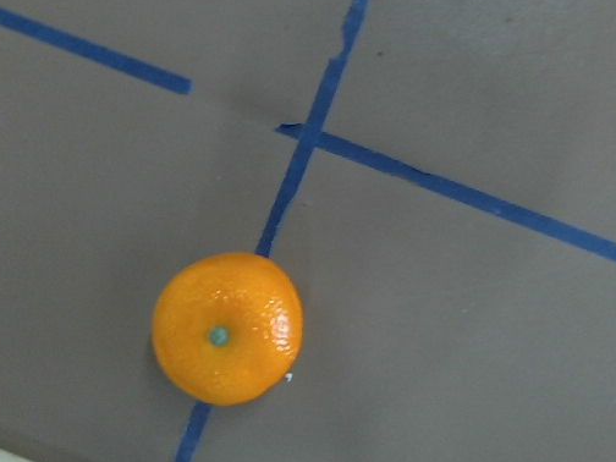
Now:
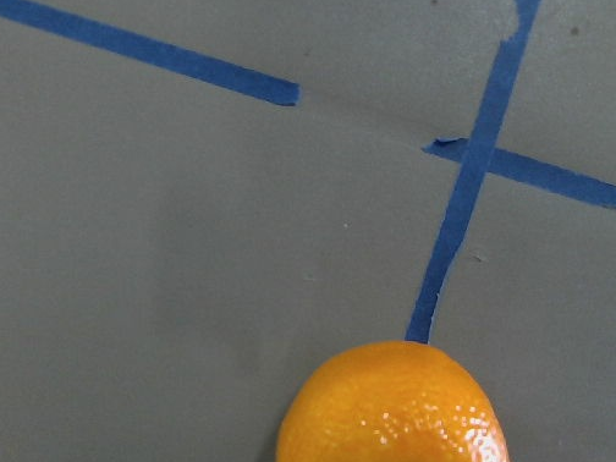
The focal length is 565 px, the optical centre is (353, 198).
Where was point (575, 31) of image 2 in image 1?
[380, 54]
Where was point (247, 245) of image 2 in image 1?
[151, 187]
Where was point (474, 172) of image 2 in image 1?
[307, 147]
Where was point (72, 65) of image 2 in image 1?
[35, 58]
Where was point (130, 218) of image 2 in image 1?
[73, 165]
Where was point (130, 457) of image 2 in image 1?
[69, 322]
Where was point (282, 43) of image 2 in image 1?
[181, 51]
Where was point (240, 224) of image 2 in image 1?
[147, 173]
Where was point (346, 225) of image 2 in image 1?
[218, 177]
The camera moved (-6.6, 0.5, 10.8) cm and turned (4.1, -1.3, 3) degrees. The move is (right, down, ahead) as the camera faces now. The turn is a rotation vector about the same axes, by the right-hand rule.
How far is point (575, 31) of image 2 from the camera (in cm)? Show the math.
Same point in image 1: (380, 54)
Lens distortion: small
With the camera's turn undone = (380, 54) rotated by (-4.1, 1.3, -3) degrees = (386, 95)
Shift in x = 386 - 575 = -189 px
Pixels from centre = 386 - 353 = 33 px
Depth = (focal length * move right - pixels from centre * move ahead) / shift = (565 * (-6.6) - 33 * 10.8) / (-189) = (-3729 - 356.4) / (-189) = -4085.4 / (-189) = 21.6 cm
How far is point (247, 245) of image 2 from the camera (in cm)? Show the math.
Same point in image 1: (151, 187)
Lens distortion: small
With the camera's turn undone = (151, 187) rotated by (-4.1, 1.3, -3) degrees = (166, 238)
Shift in x = 166 - 247 = -81 px
Pixels from centre = 166 - 353 = -187 px
Depth = (focal length * move right - pixels from centre * move ahead) / shift = (565 * (-6.6) - (-187) * 10.8) / (-81) = (-3729 - (-2019.6)) / (-81) = -1709.4 / (-81) = 21.1 cm
